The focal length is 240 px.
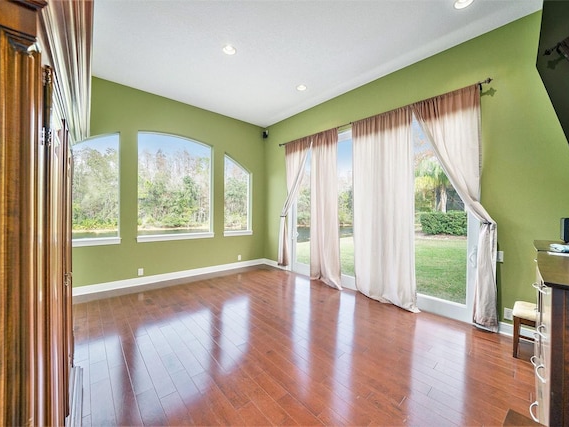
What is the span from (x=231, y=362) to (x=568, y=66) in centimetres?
337

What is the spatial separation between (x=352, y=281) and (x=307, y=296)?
0.83 meters

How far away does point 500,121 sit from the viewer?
245 centimetres

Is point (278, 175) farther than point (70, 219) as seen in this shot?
Yes

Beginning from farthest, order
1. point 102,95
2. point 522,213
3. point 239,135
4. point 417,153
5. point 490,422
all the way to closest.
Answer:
1. point 239,135
2. point 102,95
3. point 417,153
4. point 522,213
5. point 490,422

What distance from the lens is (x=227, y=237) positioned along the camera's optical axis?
5129mm

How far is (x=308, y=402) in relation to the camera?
1649 mm

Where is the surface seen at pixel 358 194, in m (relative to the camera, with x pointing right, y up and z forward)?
(1.14, 0.29, 3.66)

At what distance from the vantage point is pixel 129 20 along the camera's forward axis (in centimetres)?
254

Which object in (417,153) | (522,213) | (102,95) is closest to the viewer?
(522,213)

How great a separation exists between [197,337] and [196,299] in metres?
1.08

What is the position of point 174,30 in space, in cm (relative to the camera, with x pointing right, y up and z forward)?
(-120, 201, 267)

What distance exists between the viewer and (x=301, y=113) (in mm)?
4750

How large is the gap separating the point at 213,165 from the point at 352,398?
440cm

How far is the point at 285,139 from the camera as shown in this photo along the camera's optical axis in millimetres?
5149

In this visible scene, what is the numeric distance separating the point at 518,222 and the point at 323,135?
289 cm

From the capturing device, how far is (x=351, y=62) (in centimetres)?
316

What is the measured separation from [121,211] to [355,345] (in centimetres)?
393

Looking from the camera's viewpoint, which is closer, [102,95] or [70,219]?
[70,219]

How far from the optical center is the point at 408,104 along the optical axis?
124 inches

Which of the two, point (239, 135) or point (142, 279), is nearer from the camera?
point (142, 279)

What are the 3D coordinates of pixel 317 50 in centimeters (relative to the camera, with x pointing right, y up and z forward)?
(41, 199, 293)

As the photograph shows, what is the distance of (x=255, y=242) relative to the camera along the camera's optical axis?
5.59 metres
